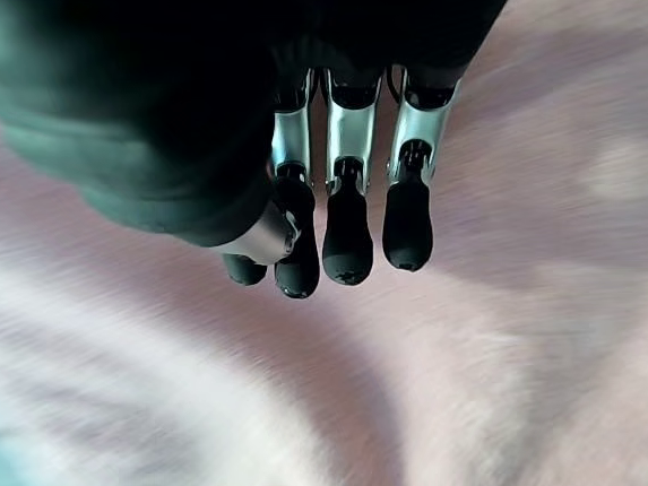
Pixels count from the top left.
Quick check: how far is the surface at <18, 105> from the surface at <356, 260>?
4.0 inches

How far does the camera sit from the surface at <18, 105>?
1.7 inches

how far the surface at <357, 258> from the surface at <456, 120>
2.9 inches

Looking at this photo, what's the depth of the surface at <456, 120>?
5.9 inches

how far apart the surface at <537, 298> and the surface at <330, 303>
4.0 inches

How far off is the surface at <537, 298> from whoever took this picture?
6.9 inches

